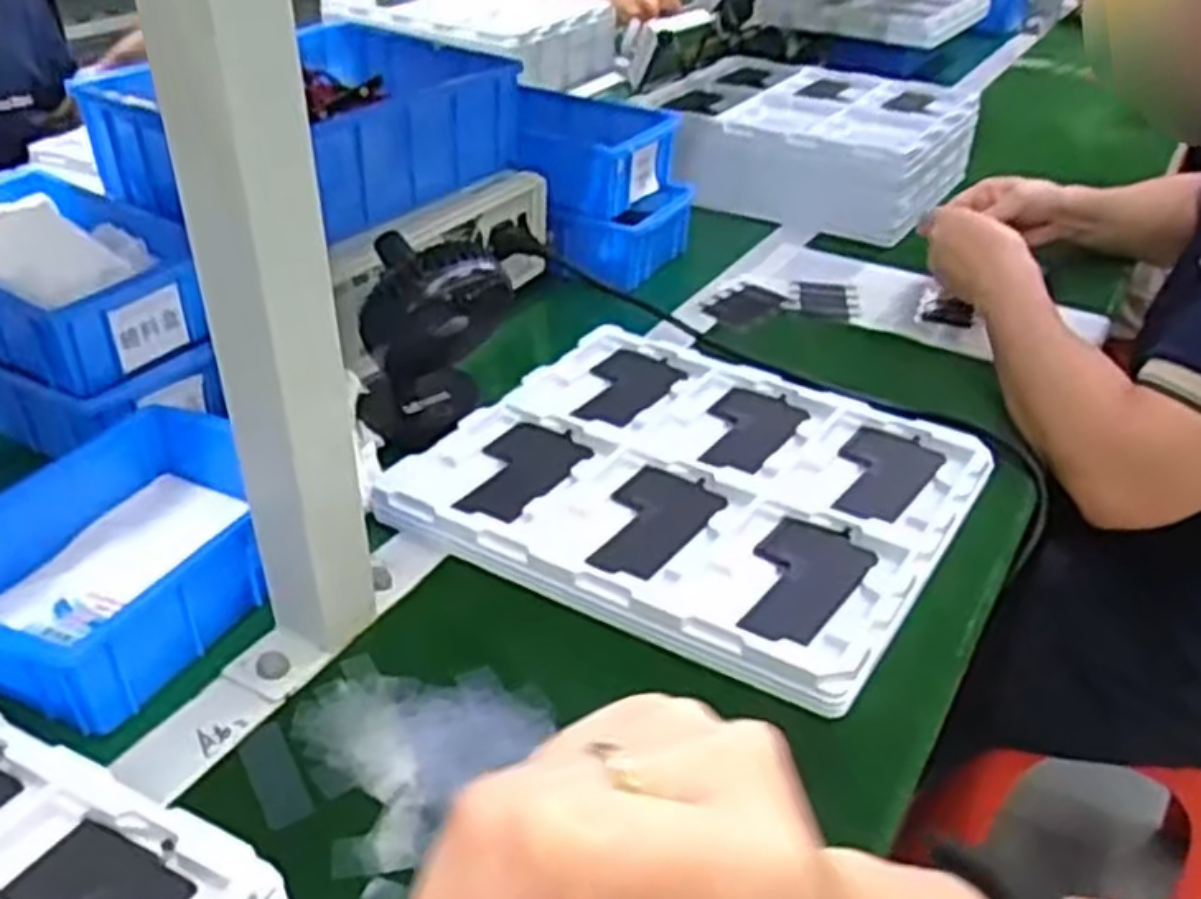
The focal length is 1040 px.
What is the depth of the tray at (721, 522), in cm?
67.2
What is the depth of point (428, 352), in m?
0.652
